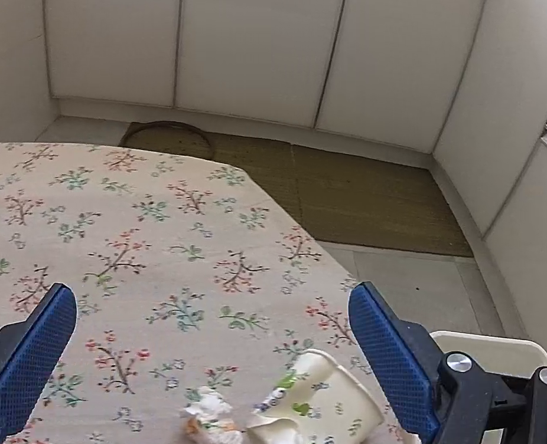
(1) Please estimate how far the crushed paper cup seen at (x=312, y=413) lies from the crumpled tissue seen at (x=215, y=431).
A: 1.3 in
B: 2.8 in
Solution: B
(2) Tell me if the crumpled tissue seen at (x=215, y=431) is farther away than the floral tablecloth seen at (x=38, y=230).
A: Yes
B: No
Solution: B
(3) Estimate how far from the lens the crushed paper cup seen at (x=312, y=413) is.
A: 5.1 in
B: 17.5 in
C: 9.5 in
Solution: C
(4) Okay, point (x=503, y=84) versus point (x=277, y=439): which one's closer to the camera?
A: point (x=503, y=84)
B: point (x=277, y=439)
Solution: B
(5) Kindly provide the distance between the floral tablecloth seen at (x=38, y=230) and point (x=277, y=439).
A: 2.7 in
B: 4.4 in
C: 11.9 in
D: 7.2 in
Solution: C
